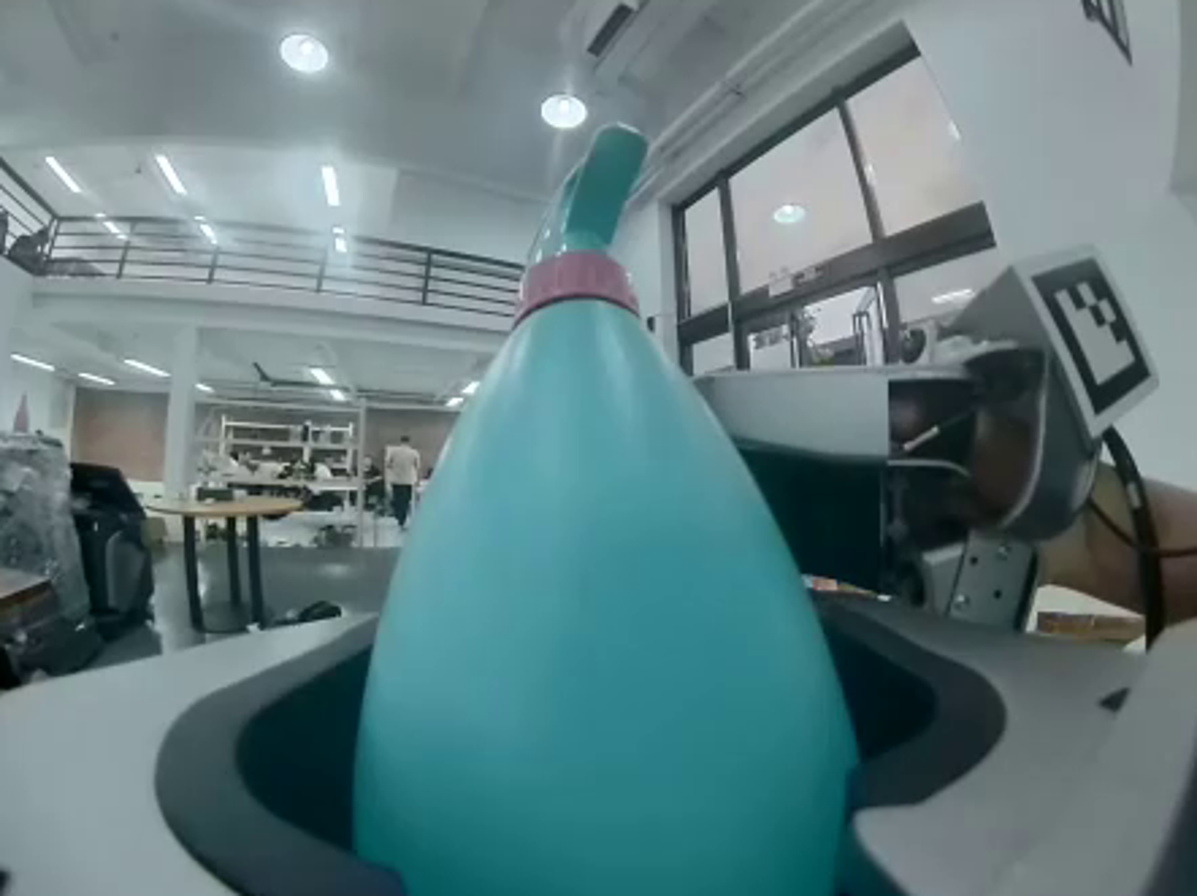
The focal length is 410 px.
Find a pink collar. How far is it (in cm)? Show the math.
Location: (578, 282)
Opposite edges: (520, 291), (627, 278)
Apparent span = √((627 − 520)² + (291 − 278)²) = 108 px
Real span ≈ 2.7 cm
Depth = focal length × real span / apparent span = 410 × 2.7 / 108 = 10.2 cm
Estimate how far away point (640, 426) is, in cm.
6.7
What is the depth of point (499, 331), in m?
4.515
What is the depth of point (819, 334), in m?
2.859
